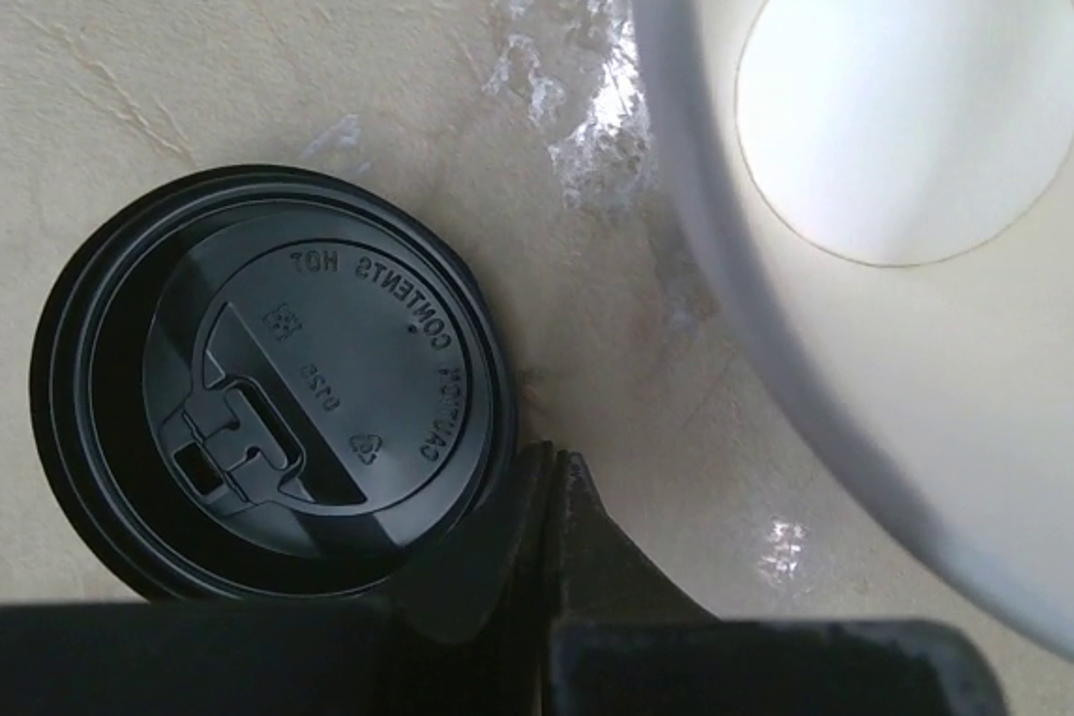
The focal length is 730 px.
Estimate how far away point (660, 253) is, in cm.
14.5
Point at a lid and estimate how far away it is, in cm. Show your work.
Pixel: (274, 388)
Opposite edges: (30, 381), (508, 381)
Size in pixels = 508 - 30 = 478 px
Physical size ≈ 9.3 cm
Depth = focal length * physical size / size in pixels = 730 * 9.3 / 478 = 14.2 cm
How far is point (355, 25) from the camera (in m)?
0.141
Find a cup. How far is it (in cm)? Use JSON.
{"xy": [883, 100], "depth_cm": 13.1}
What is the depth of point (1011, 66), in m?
0.130
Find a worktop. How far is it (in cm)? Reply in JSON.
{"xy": [263, 44], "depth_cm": 14.3}
